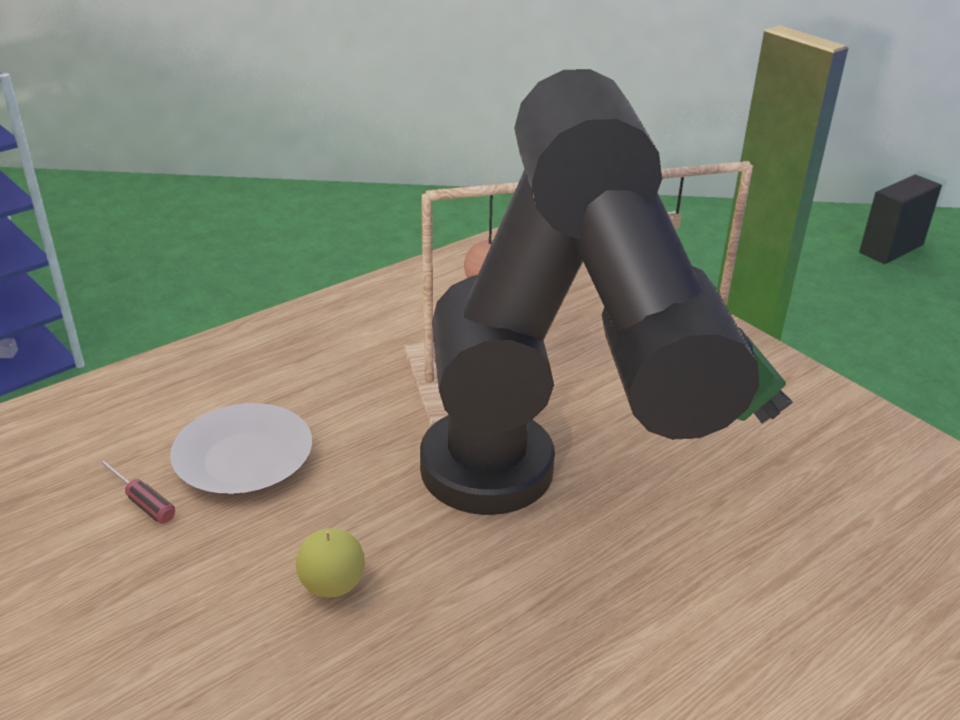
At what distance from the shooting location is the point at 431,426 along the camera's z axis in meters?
1.073

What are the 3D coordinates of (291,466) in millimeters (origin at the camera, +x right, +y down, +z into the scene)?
(-198, 112, 1042)

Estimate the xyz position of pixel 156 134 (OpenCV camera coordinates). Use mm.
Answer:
(-1175, -819, 3602)

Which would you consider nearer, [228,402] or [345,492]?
[345,492]

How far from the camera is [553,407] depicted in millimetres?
1159

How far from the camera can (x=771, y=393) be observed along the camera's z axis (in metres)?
0.941

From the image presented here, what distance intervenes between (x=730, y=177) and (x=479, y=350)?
2.888m

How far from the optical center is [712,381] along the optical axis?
0.810 metres

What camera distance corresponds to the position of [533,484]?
3.296ft

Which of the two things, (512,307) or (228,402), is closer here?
(512,307)

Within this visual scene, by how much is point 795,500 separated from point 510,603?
1.096 feet

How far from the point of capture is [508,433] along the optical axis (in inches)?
38.95

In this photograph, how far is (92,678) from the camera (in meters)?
0.841

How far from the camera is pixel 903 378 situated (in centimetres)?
271.3

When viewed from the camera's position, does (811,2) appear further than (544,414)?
Yes

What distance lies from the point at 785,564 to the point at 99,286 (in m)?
2.562

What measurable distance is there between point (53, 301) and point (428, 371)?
5.995 feet
